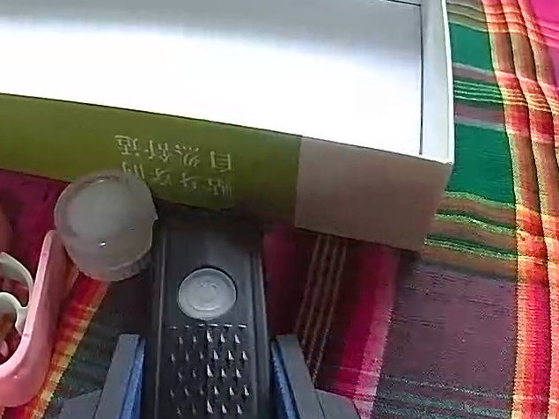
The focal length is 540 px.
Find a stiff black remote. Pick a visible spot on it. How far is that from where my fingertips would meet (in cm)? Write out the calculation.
Where the fingertips would meet: pixel (205, 365), depth ≈ 12.9 cm
Stiff black remote: pixel (208, 331), depth ≈ 11.3 cm
Ahead = object depth − fingertip depth = 11.3 − 12.9 = -1.6 cm
Right of the fingertips ≈ 0.0 cm
Down from the fingertips ≈ -1.2 cm
Total distance = √(ahead² + right² + down²) = √((-1.6)² + 0.0² + (-1.2)²) = 2.0 cm
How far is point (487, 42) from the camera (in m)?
0.21
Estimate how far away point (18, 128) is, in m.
0.16
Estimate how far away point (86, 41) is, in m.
0.22
